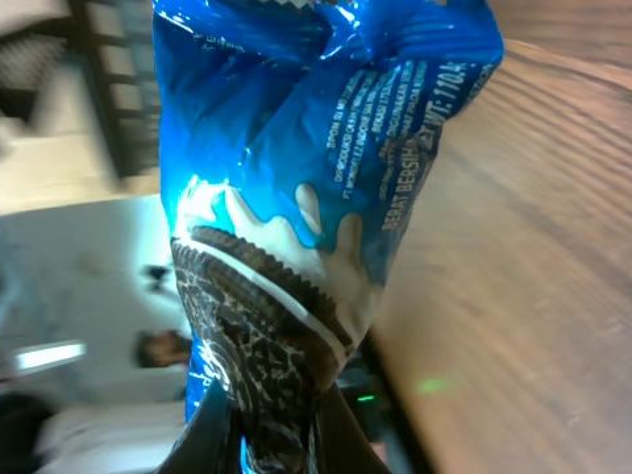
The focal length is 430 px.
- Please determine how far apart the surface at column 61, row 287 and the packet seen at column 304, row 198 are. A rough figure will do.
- About 3.78 metres, straight-line.
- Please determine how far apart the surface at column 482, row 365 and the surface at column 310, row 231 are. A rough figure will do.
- About 0.28 metres, straight-line.
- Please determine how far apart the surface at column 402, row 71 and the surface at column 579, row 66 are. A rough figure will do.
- About 0.16 metres, straight-line.
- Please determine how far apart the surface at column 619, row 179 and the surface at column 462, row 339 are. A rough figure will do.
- About 0.18 metres, straight-line.
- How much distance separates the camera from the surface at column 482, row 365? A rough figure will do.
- Roughly 0.31 metres.
